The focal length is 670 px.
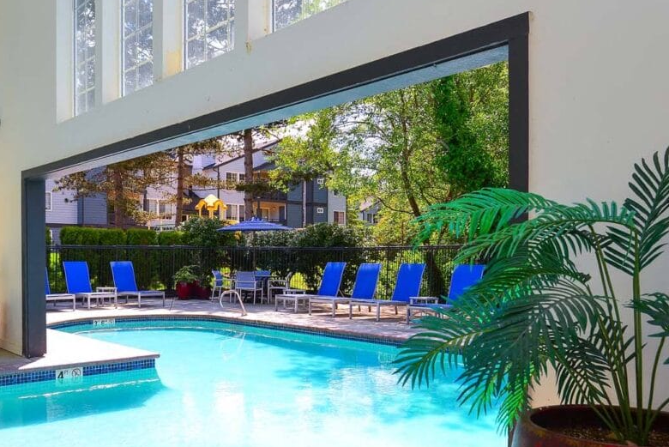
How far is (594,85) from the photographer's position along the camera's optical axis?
108 inches

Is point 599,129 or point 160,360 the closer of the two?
point 599,129

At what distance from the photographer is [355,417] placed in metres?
5.97

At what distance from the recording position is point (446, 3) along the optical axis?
3.19m

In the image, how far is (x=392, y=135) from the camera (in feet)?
45.6

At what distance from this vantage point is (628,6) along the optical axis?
2665 millimetres

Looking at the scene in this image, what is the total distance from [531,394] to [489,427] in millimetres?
3456

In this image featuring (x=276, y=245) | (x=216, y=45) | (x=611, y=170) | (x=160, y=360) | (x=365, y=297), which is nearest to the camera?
(x=611, y=170)

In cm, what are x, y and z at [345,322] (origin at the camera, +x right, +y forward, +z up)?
(14, 1101, -163)

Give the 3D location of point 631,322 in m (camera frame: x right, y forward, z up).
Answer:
(1.05, 2.58, -0.36)

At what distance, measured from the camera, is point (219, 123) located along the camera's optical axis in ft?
15.0

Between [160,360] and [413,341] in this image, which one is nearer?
[413,341]

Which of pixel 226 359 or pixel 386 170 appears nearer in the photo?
pixel 226 359

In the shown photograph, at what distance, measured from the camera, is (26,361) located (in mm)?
6782

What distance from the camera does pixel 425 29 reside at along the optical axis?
3.26 meters

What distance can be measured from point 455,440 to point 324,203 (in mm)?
31259

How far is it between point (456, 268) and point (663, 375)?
27.6 ft

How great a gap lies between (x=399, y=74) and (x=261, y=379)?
16.1 feet

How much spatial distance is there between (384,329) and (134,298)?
19.6 ft

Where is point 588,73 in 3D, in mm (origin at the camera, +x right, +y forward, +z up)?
(941, 2756, 560)

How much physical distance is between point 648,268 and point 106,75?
16.7 feet

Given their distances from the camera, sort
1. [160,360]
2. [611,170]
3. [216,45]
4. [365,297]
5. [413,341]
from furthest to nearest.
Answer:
[365,297], [160,360], [216,45], [611,170], [413,341]

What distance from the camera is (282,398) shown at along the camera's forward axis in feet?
21.6
